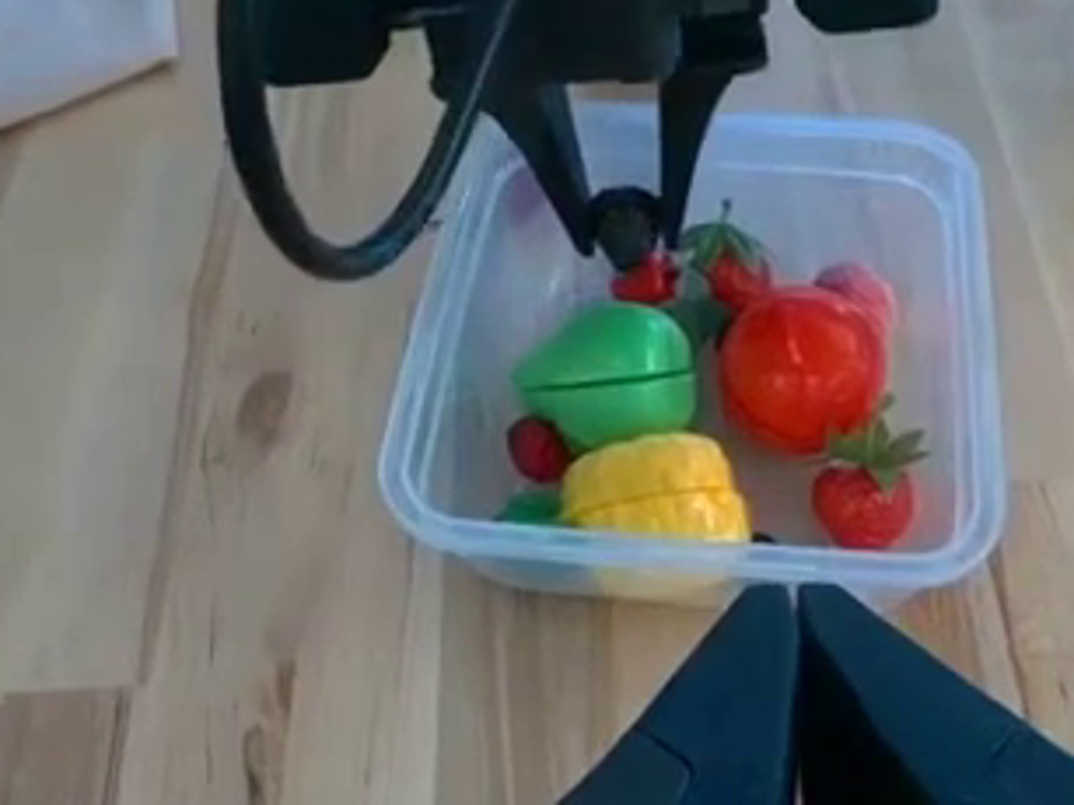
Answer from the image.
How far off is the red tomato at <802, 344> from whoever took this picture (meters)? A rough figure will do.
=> About 0.36 m from the camera.
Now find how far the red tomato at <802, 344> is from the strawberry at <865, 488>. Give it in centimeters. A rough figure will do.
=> Roughly 5 cm.
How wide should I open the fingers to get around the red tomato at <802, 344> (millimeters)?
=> Approximately 53 mm.
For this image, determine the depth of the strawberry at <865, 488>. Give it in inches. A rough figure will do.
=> The strawberry at <865, 488> sits about 14 in away.
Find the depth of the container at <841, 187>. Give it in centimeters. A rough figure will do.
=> That's 40 cm.
